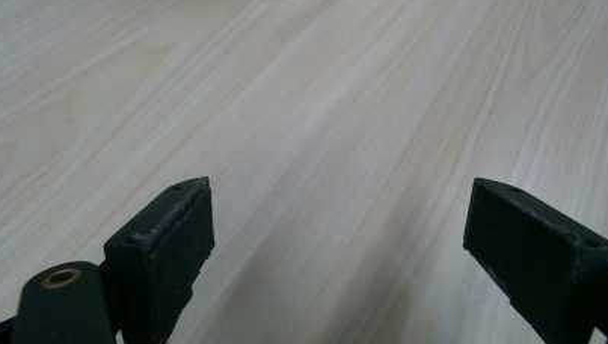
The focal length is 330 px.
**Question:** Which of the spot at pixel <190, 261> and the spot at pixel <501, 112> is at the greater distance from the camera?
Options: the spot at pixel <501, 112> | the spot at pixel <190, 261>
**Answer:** the spot at pixel <501, 112>

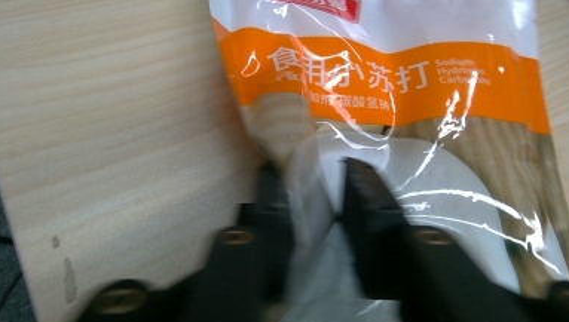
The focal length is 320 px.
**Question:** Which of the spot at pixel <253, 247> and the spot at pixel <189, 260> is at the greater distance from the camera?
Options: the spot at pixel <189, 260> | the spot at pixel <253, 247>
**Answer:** the spot at pixel <189, 260>

